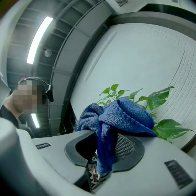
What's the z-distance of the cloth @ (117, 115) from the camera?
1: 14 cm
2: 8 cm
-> 2
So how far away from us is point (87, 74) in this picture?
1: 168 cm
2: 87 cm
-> 1
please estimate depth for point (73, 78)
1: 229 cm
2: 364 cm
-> 1
